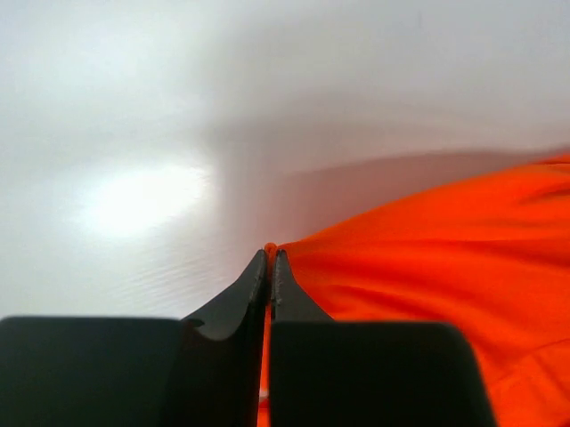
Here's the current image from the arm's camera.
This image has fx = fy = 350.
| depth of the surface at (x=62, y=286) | 25.5 cm |
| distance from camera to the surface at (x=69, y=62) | 22.1 cm |
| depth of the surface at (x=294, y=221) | 26.4 cm |
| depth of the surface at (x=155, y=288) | 26.4 cm |
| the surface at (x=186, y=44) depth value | 22.6 cm |
